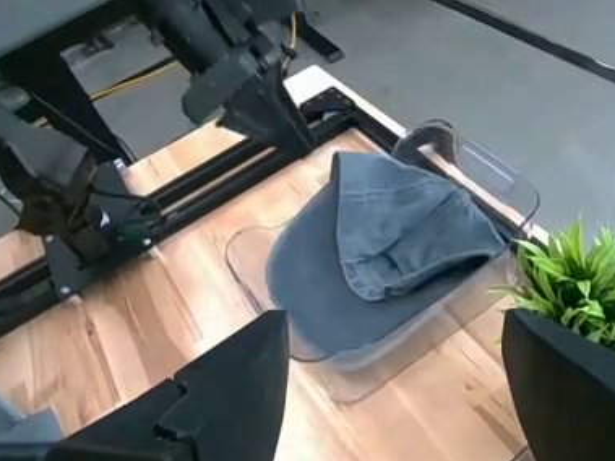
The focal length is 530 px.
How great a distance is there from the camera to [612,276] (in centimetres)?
32.7

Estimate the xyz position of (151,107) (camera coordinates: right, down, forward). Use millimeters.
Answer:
(-716, -569, 2527)

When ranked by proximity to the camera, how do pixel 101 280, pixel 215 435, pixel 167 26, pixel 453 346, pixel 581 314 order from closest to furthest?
pixel 215 435 < pixel 581 314 < pixel 167 26 < pixel 453 346 < pixel 101 280

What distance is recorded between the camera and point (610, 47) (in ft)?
6.567

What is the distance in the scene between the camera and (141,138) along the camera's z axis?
7.771 ft

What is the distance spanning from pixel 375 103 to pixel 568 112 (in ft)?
2.454

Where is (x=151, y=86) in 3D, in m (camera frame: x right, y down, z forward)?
(-0.754, -0.702, 2.659)

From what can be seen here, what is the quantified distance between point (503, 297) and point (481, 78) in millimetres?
1802

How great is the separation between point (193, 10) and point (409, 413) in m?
0.365

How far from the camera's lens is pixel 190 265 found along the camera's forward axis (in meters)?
0.640

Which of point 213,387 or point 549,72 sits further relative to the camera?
point 549,72

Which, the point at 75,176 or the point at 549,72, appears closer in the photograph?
the point at 75,176

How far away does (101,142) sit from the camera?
100.6 cm

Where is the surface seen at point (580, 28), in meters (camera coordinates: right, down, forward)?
(1.156, -0.857, 2.132)

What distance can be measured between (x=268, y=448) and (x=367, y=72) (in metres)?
2.367

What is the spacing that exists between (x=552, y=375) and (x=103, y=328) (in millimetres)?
600

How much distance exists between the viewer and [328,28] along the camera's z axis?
2659mm

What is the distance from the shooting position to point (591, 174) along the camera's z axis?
162.2cm

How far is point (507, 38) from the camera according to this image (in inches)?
87.09

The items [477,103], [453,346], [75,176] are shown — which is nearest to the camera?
[453,346]

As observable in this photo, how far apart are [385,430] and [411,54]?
215.1cm

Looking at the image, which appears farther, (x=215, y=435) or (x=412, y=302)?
(x=412, y=302)

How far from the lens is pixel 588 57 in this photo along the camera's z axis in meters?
1.994
